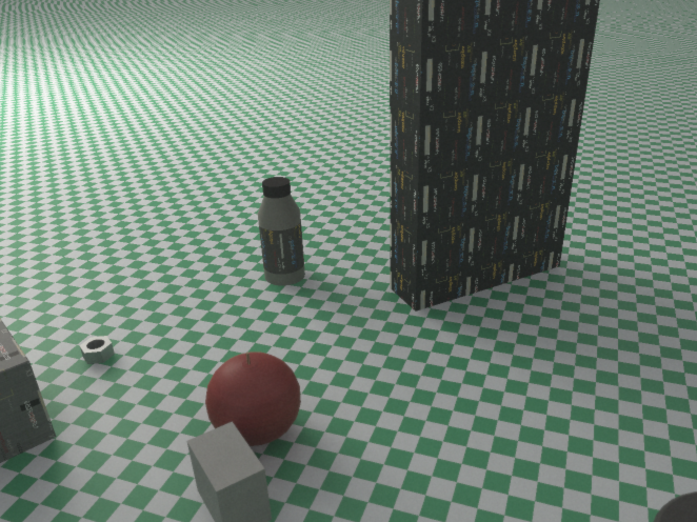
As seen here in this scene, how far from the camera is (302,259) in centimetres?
71.8

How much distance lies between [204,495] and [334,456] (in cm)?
10.1

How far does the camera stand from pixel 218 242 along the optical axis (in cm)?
81.8

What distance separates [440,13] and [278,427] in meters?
0.360

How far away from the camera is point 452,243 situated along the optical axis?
2.100 ft

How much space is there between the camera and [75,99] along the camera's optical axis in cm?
152.1

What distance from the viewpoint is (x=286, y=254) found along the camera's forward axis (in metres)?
0.697

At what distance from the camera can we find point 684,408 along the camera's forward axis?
0.514 m

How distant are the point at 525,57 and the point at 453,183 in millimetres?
133

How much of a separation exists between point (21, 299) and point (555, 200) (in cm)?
60.0

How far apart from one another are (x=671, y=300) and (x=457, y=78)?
0.335 meters

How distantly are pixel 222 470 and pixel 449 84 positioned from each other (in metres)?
0.371

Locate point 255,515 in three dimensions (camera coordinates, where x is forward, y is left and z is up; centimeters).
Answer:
(42.2, 6.3, -17.2)

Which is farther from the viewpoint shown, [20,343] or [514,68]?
[20,343]

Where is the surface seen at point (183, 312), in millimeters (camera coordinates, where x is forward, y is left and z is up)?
(673, 175, -55)

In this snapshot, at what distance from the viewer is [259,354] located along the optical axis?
49.3 cm

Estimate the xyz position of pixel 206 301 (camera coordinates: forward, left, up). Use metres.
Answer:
(0.690, 0.155, -0.044)

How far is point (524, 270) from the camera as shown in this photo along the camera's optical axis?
0.707 meters

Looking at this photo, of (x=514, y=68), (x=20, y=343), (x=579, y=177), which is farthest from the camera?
(x=579, y=177)

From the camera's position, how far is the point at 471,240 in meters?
0.650

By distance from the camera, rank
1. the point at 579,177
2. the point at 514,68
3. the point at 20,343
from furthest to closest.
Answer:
the point at 579,177 > the point at 20,343 > the point at 514,68
